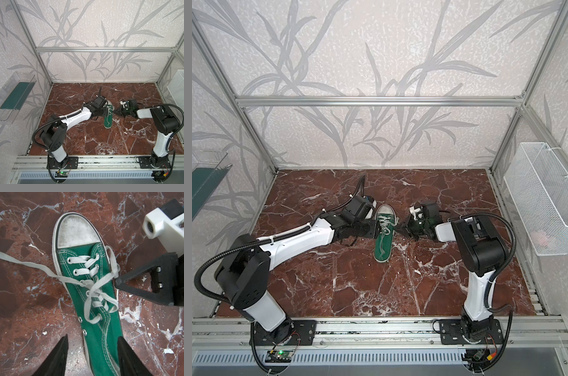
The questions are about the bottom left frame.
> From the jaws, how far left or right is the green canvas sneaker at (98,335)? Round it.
Approximately 0.01 metres to the right.
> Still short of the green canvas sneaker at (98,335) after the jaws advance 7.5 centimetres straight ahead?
Nope.
